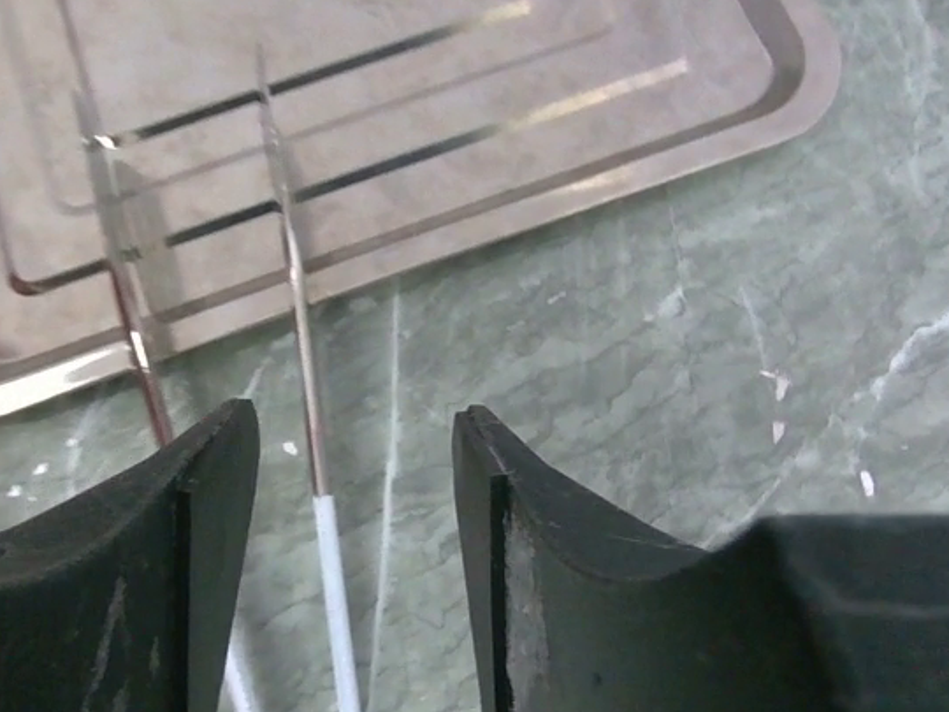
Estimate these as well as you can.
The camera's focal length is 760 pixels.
In the direction the gripper is pointing, how far off is the flat silver tray at (329, 16), in centimetres? Return JSON.
=> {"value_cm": 19.5}
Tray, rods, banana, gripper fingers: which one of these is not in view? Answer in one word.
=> Banana
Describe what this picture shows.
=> Two dark gripper fingers are above a green marbled surface, with thin metal rods reaching over a grooved silver tray.
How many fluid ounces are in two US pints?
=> There are 32 US fluid ounces in two US pints.
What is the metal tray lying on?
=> A green marbled surface
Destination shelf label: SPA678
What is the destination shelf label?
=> The destination shelf label is SPA678.
